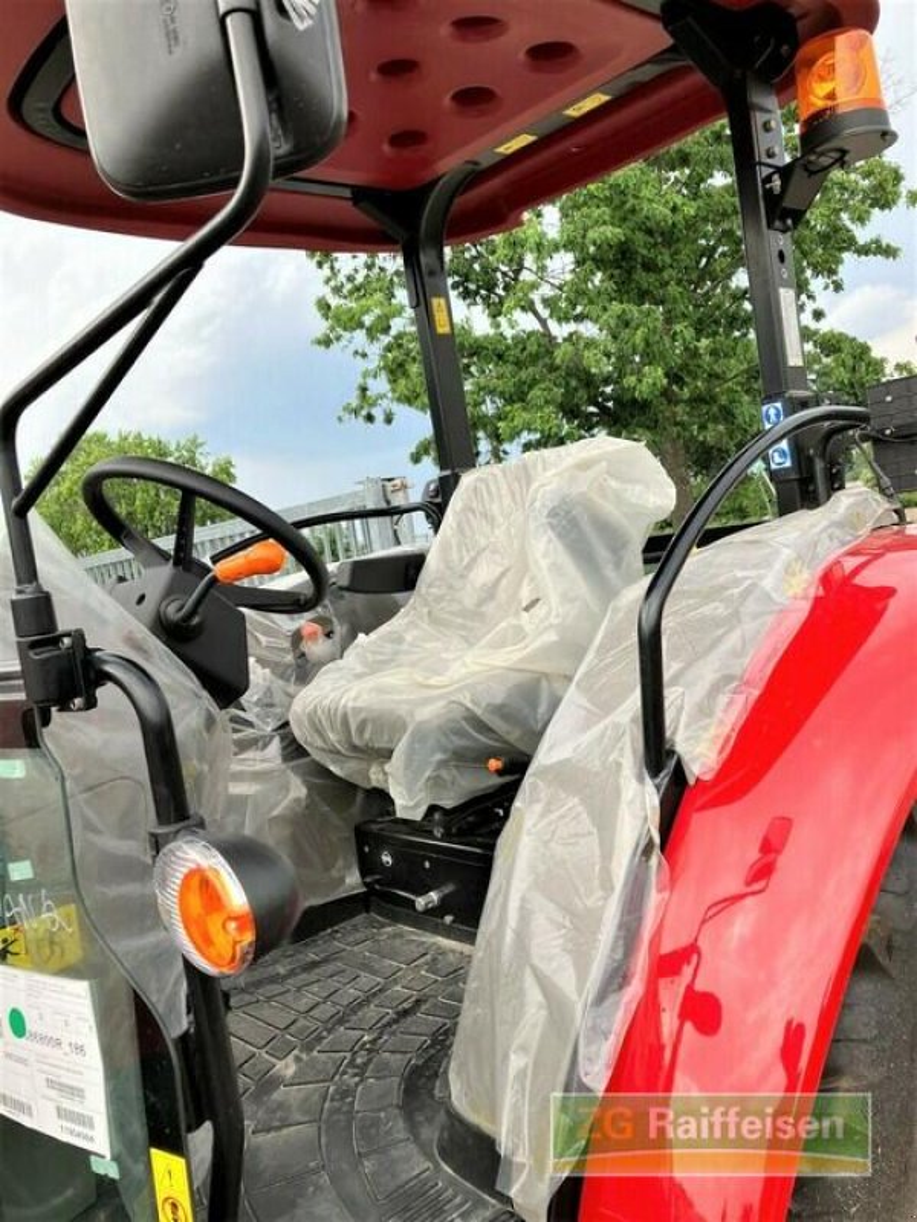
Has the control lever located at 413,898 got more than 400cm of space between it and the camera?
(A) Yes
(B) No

B

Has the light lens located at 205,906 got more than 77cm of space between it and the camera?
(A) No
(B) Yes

B

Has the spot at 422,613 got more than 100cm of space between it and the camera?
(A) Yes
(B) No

A

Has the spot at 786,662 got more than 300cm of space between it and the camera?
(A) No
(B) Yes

A

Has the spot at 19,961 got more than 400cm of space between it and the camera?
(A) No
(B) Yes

A

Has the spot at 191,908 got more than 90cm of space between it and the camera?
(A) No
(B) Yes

B

